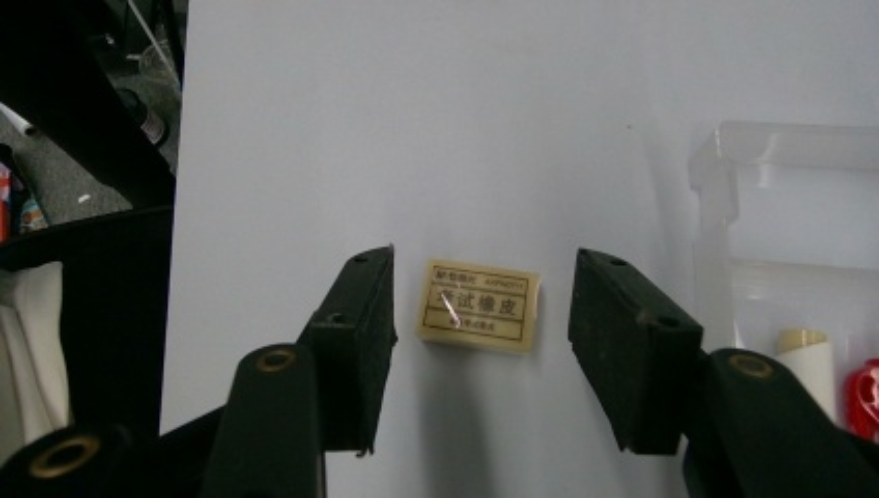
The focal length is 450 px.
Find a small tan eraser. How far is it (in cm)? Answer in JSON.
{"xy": [477, 306], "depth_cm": 12.6}
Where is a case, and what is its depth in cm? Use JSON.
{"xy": [778, 156], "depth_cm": 14.5}
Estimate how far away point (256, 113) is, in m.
0.167
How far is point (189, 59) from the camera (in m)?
0.178
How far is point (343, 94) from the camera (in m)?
0.167
